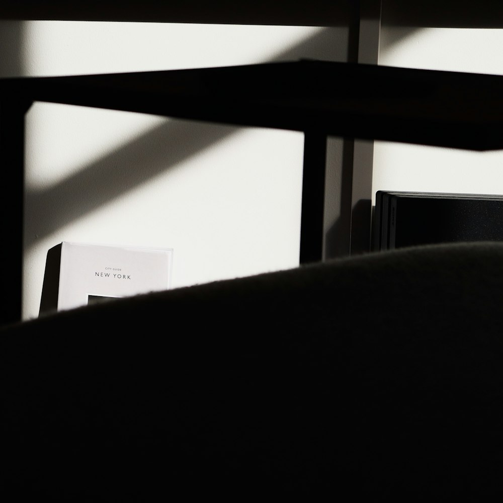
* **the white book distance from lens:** 1.71 metres
